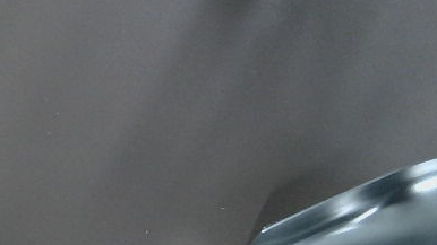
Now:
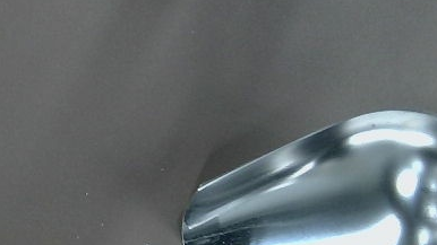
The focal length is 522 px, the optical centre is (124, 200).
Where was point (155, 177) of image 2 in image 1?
[215, 216]
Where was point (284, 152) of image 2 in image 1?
[348, 197]
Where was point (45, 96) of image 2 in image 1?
[106, 135]
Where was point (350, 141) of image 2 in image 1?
[417, 185]
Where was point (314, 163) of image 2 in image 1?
[378, 207]
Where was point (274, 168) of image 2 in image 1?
[336, 213]
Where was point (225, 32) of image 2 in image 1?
[286, 71]
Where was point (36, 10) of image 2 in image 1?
[98, 51]
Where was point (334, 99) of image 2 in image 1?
[397, 139]
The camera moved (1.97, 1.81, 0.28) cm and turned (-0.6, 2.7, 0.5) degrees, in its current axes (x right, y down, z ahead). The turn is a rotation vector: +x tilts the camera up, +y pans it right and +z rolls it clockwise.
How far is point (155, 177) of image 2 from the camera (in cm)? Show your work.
In image 1: (215, 216)
Lens distortion: small
With the camera's turn undone = (215, 216) rotated by (0.6, -2.7, -0.5) degrees = (190, 210)
Parallax in x = 190 - 155 = 35 px
Pixels from centre = 190 - 124 = 66 px
Depth = (focal length * move right - pixels from centre * move ahead) / parallax = (522 * 1.97 - 66 * 0.28) / 35 = (1028.34 - 18.48) / 35 = 1009.86 / 35 = 28.9 cm
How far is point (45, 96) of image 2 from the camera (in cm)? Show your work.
In image 1: (106, 135)
Lens distortion: small
With the camera's turn undone = (106, 135) rotated by (0.6, -2.7, -0.5) degrees = (81, 130)
Parallax in x = 81 - 45 = 36 px
Pixels from centre = 81 - 124 = -43 px
Depth = (focal length * move right - pixels from centre * move ahead) / parallax = (522 * 1.97 - (-43) * 0.28) / 36 = (1028.34 - (-12.04)) / 36 = 1040.38 / 36 = 28.9 cm
